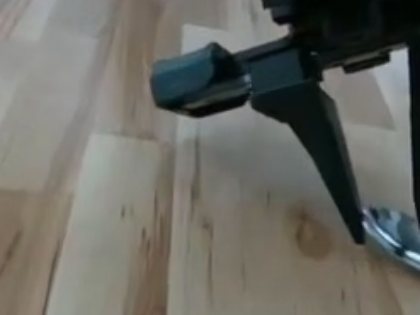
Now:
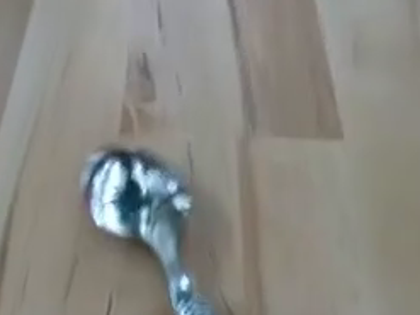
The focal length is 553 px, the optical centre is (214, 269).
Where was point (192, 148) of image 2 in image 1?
hidden
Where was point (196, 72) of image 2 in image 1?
hidden
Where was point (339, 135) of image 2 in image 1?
[393, 128]
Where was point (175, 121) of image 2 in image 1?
hidden
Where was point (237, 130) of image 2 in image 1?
hidden
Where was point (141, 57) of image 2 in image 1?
hidden
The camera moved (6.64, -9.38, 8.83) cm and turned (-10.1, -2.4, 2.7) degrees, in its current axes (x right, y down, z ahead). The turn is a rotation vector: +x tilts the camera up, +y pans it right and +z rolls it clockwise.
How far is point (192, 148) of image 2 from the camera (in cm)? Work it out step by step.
In image 1: hidden, so can't triangulate
Estimated depth ≈ 20.7 cm
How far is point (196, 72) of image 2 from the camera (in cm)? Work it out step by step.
In image 1: hidden, so can't triangulate
Estimated depth ≈ 23.1 cm
